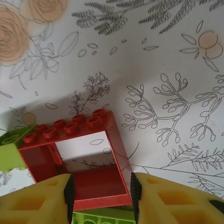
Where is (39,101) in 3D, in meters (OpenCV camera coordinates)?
(-0.056, -0.009, 0.139)

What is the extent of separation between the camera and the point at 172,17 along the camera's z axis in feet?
0.36

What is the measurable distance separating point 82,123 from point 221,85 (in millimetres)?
94

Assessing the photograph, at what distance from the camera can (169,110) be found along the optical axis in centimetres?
13.0

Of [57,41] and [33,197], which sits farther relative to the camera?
[57,41]

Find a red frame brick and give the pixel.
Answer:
(72, 127)

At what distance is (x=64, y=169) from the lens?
15.7cm

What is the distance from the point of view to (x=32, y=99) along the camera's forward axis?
0.14 m

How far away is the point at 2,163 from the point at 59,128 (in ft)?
0.16

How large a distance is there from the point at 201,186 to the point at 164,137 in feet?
0.17

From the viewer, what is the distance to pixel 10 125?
150 millimetres

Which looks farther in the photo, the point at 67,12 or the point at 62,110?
the point at 62,110

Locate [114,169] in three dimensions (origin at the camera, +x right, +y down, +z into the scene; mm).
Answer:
(2, 47, 150)

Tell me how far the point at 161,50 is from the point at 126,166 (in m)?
0.08

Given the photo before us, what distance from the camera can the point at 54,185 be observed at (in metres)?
0.07

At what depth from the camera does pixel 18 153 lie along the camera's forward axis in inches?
4.72

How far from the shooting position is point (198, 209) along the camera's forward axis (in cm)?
6.0

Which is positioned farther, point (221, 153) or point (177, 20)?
point (221, 153)
